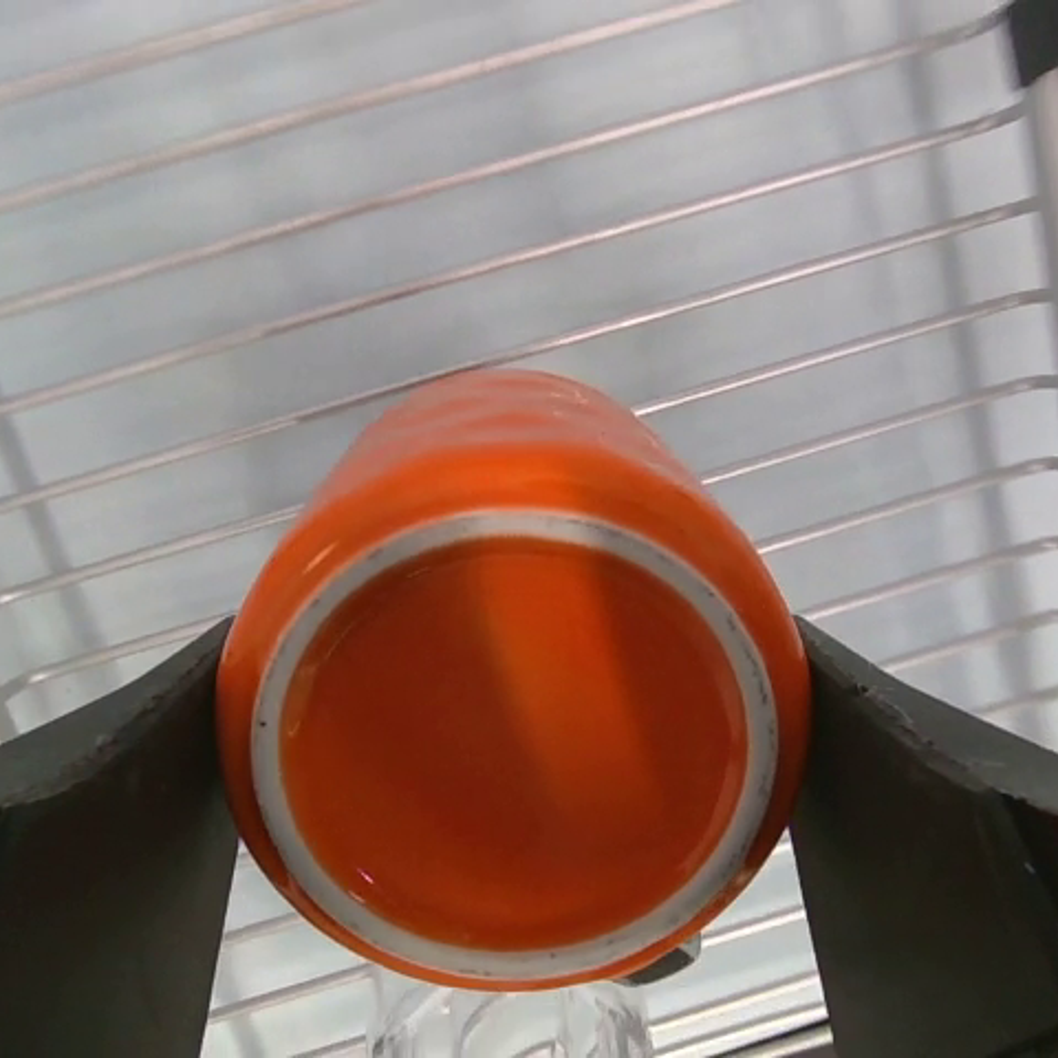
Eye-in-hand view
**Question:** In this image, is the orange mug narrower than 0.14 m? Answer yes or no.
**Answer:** yes

